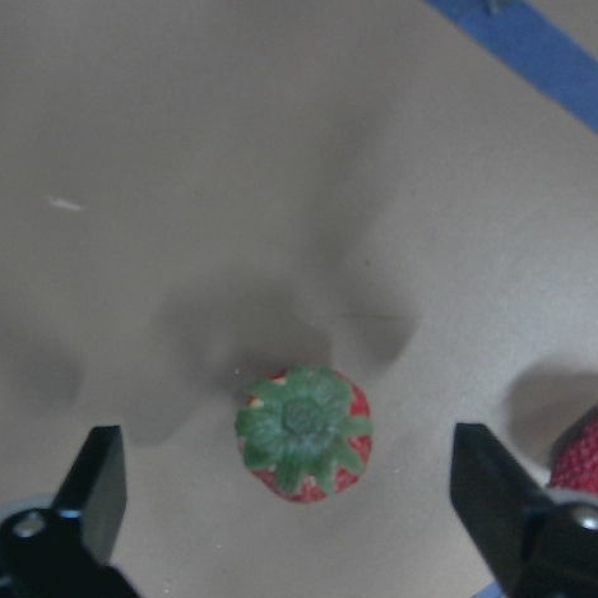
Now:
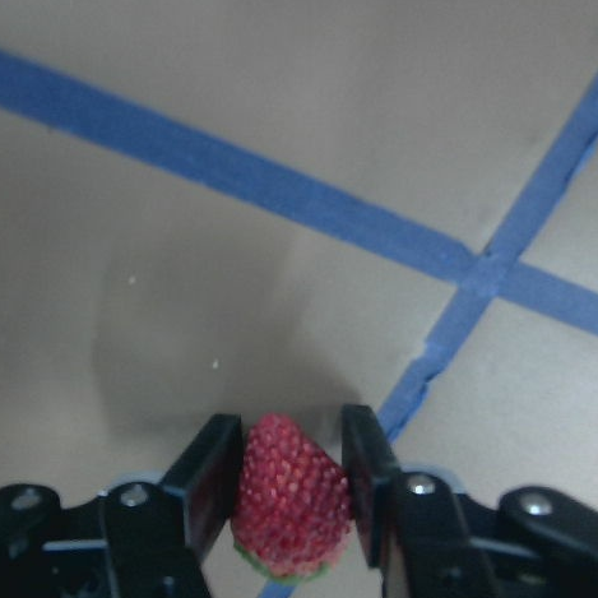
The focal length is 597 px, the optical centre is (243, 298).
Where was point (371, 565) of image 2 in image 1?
on the gripper
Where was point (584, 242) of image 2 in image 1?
out of view
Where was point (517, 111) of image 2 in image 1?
out of view
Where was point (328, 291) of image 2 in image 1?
out of view
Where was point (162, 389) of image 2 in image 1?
[556, 377]
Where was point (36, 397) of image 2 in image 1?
[457, 369]
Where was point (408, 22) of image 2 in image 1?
out of view
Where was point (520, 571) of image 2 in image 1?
on the gripper
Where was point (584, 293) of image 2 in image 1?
out of view
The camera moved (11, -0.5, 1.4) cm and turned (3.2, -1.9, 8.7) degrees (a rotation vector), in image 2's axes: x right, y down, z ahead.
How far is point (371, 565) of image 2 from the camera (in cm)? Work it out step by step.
In image 1: it moves with the camera, so can't triangulate
Estimated depth ≈ 12.3 cm
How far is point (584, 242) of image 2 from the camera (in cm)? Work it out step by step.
In image 1: out of view, so can't triangulate
Estimated depth ≈ 13.7 cm
